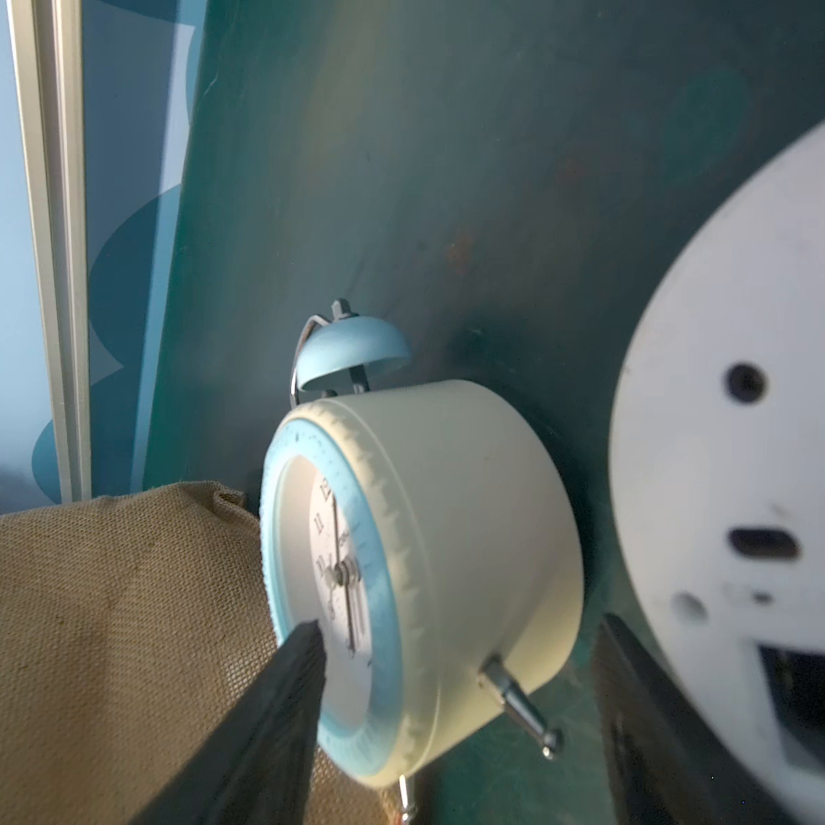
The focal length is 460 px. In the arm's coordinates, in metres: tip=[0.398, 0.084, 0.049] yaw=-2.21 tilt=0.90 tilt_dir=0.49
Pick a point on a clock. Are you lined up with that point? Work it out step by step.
Clock: at (428, 571)
Going straight down, the gripper lands at: (445, 664)
Gap right in the image ≈ -0.001 m
Gap up in the image ≈ 0.020 m
Image right, in the arm's axes = (cos(yaw), sin(yaw)) = (cos(-2.21), sin(-2.21)) = (-0.597, -0.803)
Image up, in the arm's axes = (-sin(yaw), cos(yaw)) = (0.803, -0.597)
Move = gap right × image right + gap up × image up = -0.001 × (-0.597, -0.803) + 0.020 × (0.803, -0.597) = (0.017, -0.011) m
Target = tip + move = (0.398, 0.084) + (0.017, -0.011) = (0.415, 0.073) m
Distance to move = √(0.017² + (-0.011)²) = 0.02025 m
Lined up (within 0.02 m)? 0.02025 ≥ 0.02, so no
